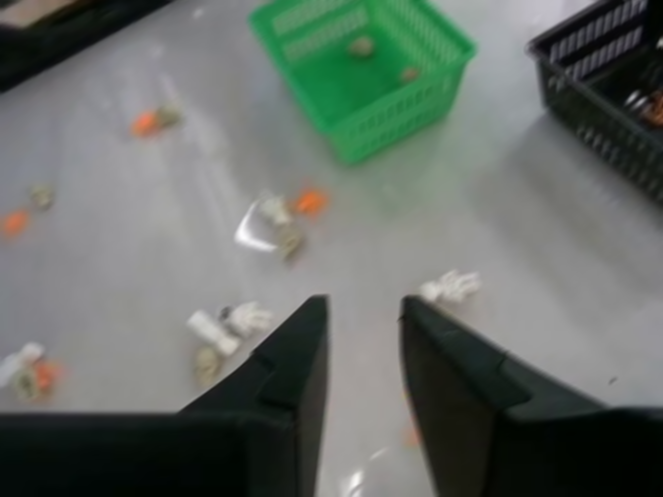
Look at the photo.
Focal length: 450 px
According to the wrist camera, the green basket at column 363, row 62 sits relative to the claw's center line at 0.07 metres up.
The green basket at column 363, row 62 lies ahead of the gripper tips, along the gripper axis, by 0.31 metres.
